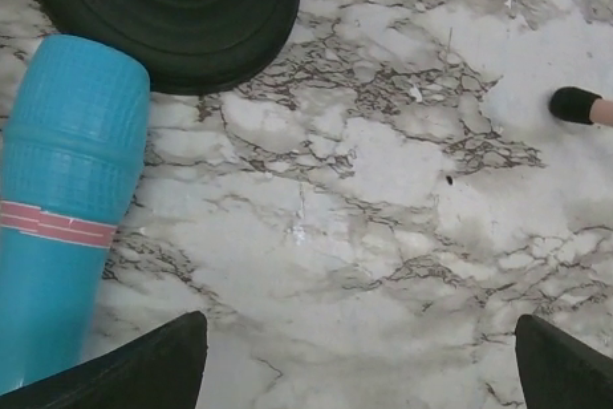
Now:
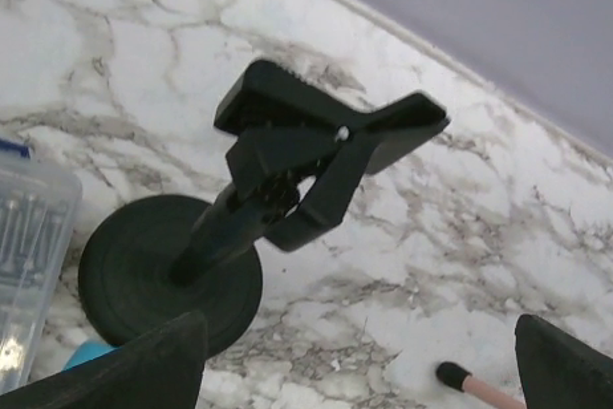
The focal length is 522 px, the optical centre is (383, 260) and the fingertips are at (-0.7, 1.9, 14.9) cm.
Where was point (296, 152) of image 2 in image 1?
out of view
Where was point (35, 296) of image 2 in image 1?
out of view
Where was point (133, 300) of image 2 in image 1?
out of view
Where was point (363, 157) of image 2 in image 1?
out of view
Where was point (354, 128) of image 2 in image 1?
out of view
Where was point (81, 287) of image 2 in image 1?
out of view
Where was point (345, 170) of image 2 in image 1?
out of view
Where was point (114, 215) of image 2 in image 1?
out of view
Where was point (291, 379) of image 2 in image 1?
[357, 112]
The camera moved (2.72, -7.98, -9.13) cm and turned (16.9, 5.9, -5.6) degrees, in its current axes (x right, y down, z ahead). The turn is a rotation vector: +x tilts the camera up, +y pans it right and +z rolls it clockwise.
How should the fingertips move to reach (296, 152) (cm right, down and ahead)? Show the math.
In image 1: out of view, so can't triangulate
Depth ≈ 14.6 cm
Right of the camera = (x - centre x) × depth / focal length = (296 - 383) × 14.6 / 522 = -2.4 cm
Down from the camera = (y - centre y) × depth / focal length = (152 - 260) × 14.6 / 522 = -3.0 cm
From the fingertips = (right, down, depth) - fingertips = (-2.4, -3.0, 14.6) - (-0.7, 1.9, 14.9) = (-1.7, -4.9, -0.3) cm
Would closing now pinch that exact spot? no
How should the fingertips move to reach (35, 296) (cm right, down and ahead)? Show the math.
In image 1: out of view, so can't triangulate
Depth ≈ 26.7 cm
Right of the camera ≈ -18.1 cm
Down from the camera ≈ 1.9 cm
From the fingertips = (right, down, depth) - fingertips = (-18.1, 1.9, 26.7) - (-0.7, 1.9, 14.9) = (-17.4, 0.0, 11.8) cm
Would closing now pinch that exact spot? no
